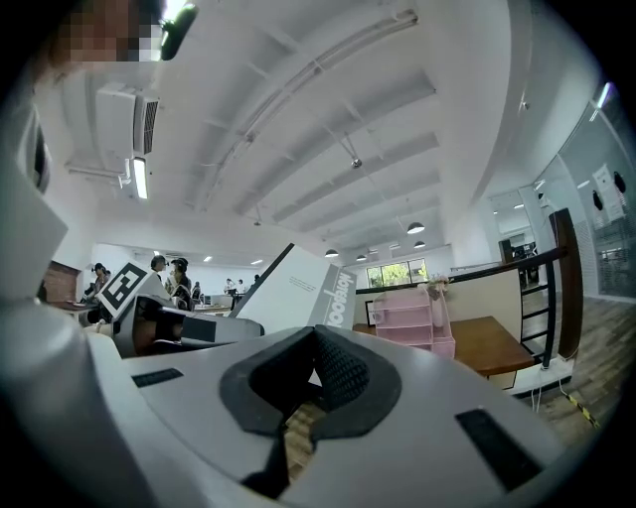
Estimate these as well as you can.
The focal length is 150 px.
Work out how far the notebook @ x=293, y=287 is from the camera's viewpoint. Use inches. About 8.0 inches.
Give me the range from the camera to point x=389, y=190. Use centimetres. I'd estimate 399.1 centimetres.
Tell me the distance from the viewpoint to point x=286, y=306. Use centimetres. It's 17.9 centimetres away.
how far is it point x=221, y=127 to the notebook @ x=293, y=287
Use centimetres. 288.9 centimetres
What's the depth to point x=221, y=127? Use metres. I'd say 1.699 metres.
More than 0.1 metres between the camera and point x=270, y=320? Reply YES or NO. YES.
